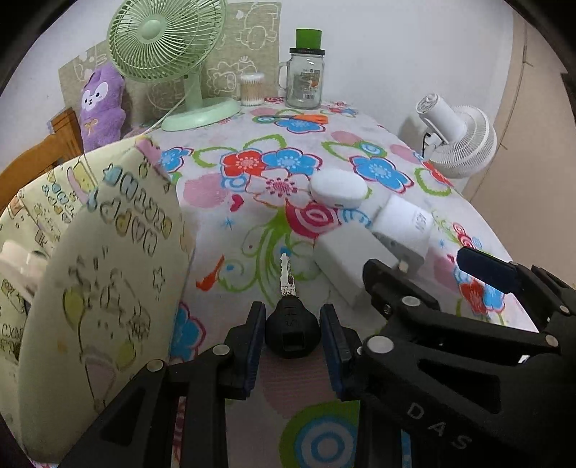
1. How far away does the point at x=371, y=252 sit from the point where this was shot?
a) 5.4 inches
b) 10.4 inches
a
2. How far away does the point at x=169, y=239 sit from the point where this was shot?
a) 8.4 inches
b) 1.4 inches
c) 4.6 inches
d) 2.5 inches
c
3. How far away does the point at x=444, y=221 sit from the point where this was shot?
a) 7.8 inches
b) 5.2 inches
a
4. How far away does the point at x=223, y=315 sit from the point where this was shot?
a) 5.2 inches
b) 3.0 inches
a
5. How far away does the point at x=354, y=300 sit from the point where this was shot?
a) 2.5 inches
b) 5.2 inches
b
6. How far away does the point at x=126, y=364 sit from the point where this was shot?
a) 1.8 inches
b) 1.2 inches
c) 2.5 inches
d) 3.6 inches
c
